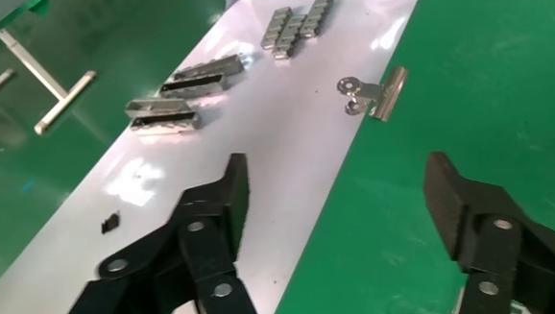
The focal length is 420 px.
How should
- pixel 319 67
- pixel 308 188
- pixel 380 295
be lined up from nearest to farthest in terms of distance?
pixel 380 295, pixel 308 188, pixel 319 67

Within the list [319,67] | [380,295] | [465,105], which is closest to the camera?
[380,295]

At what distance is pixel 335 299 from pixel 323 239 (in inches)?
2.07

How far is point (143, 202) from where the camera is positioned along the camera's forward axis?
2.073 ft

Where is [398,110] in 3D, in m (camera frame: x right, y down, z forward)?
(0.122, -0.046, 0.409)

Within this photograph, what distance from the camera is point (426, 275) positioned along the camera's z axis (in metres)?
0.297

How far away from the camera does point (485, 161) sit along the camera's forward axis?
0.338 meters

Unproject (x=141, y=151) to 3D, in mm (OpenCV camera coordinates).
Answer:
(-225, -10, 714)

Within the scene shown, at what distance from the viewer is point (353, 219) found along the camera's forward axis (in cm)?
34.9

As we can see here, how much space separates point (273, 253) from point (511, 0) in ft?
1.312

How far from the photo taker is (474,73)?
1.328 ft

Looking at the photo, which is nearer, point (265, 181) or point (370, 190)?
point (370, 190)

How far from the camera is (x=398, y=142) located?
0.383 meters

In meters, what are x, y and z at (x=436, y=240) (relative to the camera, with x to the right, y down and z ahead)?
(0.122, 0.064, 0.311)

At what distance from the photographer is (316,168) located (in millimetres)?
553

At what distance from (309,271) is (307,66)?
445mm

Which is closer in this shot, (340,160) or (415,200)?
(415,200)

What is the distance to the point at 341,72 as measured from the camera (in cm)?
66.6

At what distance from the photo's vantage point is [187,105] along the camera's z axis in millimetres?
715

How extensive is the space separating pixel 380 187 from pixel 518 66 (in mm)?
188

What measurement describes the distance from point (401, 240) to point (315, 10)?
58.6 cm

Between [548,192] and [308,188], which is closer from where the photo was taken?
[548,192]

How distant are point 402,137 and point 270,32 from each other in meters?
0.478
